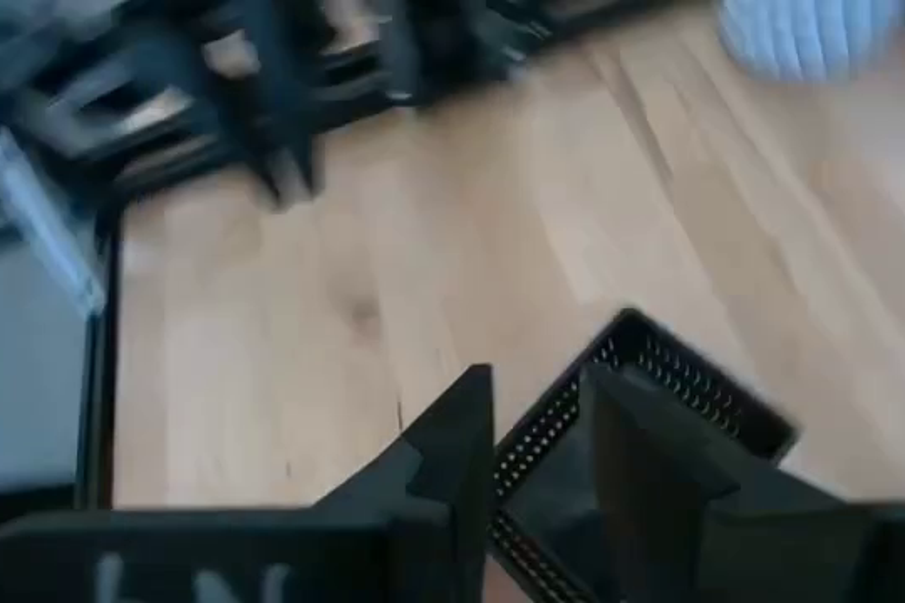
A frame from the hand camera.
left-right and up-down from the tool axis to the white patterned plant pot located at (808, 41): Right by 0.230 metres / up by 0.098 metres.
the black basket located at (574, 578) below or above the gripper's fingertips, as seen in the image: Below.
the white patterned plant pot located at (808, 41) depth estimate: 0.394 metres.
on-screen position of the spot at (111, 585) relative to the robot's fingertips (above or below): Below.
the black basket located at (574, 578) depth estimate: 0.280 metres.
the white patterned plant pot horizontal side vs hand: Right.
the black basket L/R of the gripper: Right.
